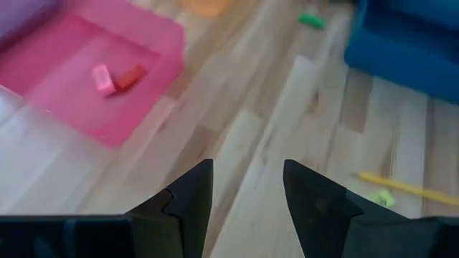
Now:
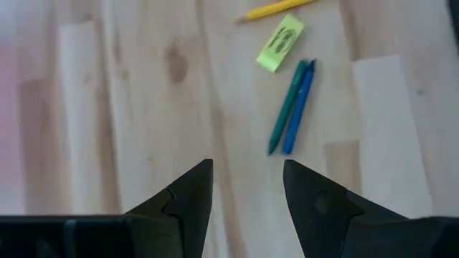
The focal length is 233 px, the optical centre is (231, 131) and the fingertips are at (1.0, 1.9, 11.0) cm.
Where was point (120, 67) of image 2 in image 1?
[264, 154]
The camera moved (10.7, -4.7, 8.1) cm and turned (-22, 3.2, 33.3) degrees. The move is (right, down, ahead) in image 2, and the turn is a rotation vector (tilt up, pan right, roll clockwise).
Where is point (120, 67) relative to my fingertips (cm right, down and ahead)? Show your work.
In image 1: (264, 154)
Lens distortion: small
Without the rotation = (264, 154) rotated by (22, -3.2, -33.3) degrees = (234, 48)
Shift in x = 234 − 120 = 114 px
Pixels from centre = 234 − 231 = 3 px
Depth = (focal length × move right − pixels from centre × move ahead) / shift = (233 × 10.7 − 3 × 8.1) / 114 = (2493.1 − 24.3) / 114 = 2468.8 / 114 = 21.7 cm
Right of the camera = (x − centre x) × depth / focal length = (120 − 231) × 21.7 / 233 = -10.3 cm
Down from the camera = (y − centre y) × depth / focal length = (67 − 131) × 21.7 / 233 = -6.0 cm
Offset = (right, down, depth) − fingertips = (-10.3, -6.0, 21.7) − (1.0, 1.9, 11.0) = (-11.3, -7.9, 10.7) cm
Is that point where the fingertips would close? no
